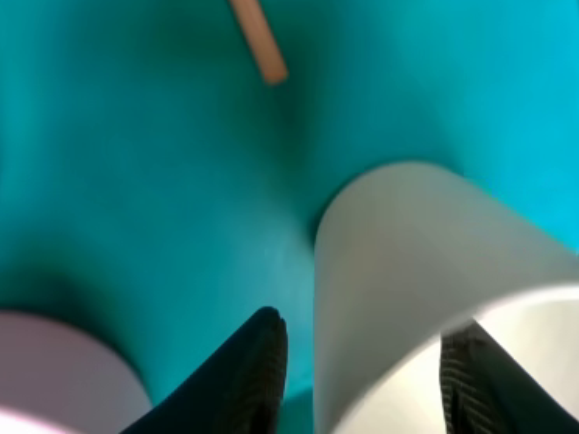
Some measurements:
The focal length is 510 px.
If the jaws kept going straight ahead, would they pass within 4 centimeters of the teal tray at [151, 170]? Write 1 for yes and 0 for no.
0
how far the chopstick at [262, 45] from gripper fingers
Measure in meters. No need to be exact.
0.08
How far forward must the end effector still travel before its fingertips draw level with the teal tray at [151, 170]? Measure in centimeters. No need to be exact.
6
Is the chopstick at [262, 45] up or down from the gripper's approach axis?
up
